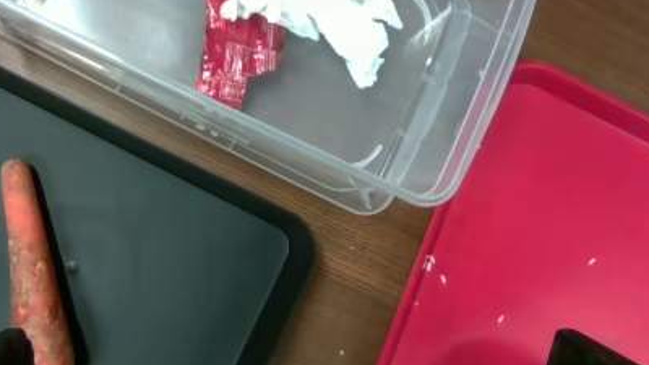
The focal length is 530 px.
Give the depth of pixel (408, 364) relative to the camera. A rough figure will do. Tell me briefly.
The camera is 38 centimetres from pixel (408, 364).
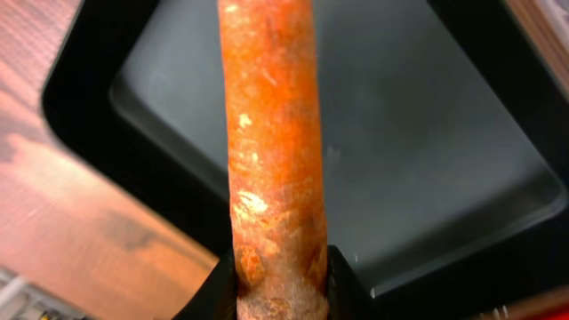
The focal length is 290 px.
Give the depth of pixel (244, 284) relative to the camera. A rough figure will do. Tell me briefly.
The camera is 8 centimetres from pixel (244, 284).
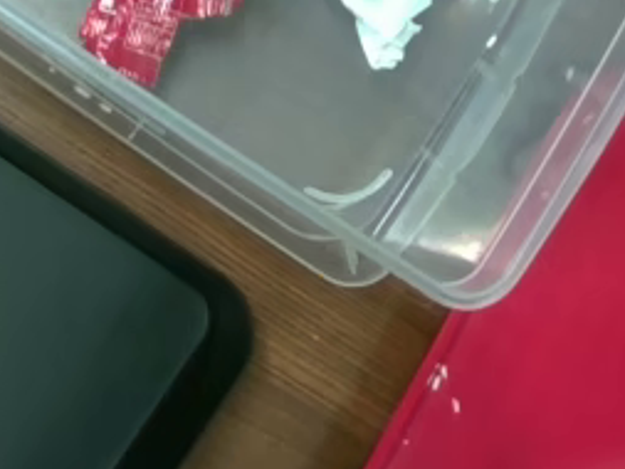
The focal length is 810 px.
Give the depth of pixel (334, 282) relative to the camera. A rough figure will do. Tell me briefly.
The camera is 34 centimetres from pixel (334, 282).
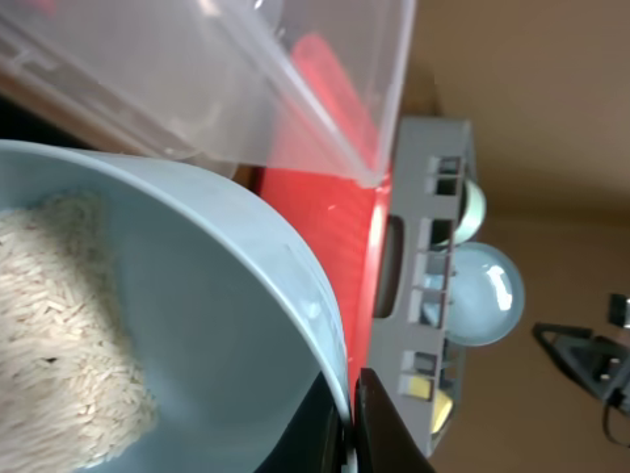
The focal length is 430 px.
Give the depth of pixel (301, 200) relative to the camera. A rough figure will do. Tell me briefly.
The camera is 36 centimetres from pixel (301, 200).
